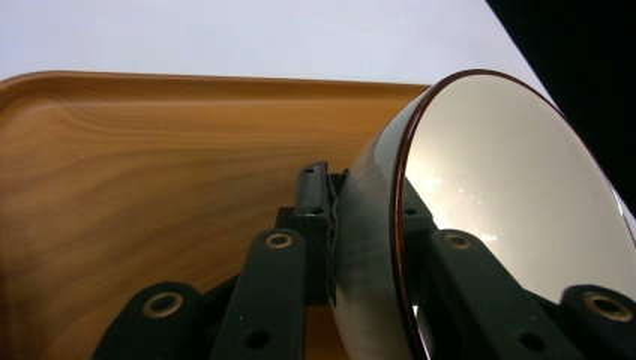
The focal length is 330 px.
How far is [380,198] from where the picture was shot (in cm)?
8.2

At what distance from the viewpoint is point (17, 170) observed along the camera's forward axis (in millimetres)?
118

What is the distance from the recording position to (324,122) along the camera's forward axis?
21.1 centimetres

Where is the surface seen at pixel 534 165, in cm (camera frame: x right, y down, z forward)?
(11.1, -0.8, 16.6)

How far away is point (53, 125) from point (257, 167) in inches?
3.42

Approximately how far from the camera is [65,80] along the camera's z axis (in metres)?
0.133

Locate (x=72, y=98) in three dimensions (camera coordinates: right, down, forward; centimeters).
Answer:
(-10.4, -3.5, 13.7)

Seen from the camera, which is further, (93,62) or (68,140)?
(93,62)

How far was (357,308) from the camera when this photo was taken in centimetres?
8.2

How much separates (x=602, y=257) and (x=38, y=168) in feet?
0.811

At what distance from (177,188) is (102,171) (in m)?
0.029

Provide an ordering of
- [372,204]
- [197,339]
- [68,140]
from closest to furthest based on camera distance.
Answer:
[197,339], [372,204], [68,140]

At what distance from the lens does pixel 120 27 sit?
17.0cm

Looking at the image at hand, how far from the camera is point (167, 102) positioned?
0.161m

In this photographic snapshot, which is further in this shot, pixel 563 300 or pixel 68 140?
pixel 68 140

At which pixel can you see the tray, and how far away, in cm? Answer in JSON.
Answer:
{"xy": [135, 173], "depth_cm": 13.9}

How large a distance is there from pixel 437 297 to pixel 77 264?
12.1 cm

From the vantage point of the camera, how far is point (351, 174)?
0.103m

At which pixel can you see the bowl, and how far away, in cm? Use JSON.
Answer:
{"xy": [480, 203], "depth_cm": 17.8}
